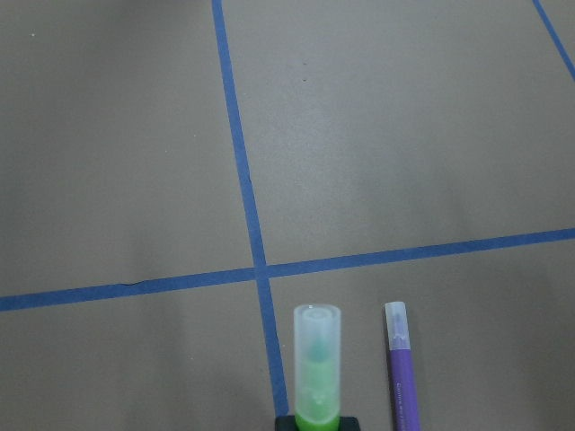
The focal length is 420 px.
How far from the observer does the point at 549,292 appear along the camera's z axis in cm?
36.1

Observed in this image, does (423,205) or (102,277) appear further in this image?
(423,205)

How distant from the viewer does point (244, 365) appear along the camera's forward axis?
0.977ft

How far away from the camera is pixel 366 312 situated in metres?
0.33

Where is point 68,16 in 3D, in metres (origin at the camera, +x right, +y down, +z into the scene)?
(-0.207, -0.190, 0.393)

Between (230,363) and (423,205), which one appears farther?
(423,205)

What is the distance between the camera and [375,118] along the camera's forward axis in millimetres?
405

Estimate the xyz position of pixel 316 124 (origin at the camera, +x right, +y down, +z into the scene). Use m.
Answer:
(0.027, -0.087, 0.391)

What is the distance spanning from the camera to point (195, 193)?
344 mm

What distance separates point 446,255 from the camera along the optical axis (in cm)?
35.9

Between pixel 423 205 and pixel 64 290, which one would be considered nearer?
pixel 64 290

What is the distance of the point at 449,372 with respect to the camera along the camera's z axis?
320mm

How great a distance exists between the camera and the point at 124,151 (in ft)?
1.14

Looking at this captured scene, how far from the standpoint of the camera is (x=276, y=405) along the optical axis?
29.1 centimetres

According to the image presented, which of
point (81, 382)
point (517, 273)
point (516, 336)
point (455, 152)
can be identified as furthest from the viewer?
point (455, 152)

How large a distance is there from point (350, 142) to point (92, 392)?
28.8 centimetres

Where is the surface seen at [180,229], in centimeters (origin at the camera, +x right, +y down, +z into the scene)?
(-8.5, 1.0, 33.0)

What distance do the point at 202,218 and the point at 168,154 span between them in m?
0.07

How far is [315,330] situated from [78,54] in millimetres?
355

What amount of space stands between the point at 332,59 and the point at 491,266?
251 millimetres

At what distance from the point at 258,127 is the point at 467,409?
28.6 cm

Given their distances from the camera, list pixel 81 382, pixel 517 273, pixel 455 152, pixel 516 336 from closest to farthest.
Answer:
pixel 81 382 → pixel 516 336 → pixel 517 273 → pixel 455 152

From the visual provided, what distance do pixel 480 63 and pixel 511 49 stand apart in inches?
2.06
